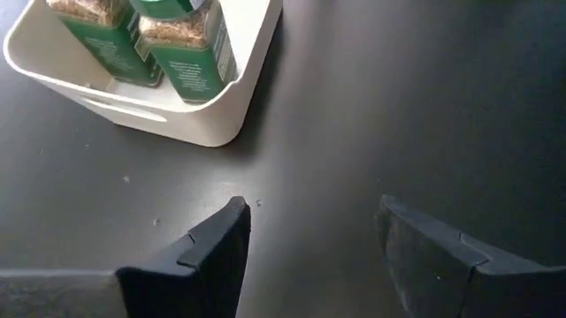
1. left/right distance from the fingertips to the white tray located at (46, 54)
17 cm left
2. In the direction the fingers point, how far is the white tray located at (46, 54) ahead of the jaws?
10 cm
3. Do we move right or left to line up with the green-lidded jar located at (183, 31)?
Left
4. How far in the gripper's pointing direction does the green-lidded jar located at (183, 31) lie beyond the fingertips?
8 cm
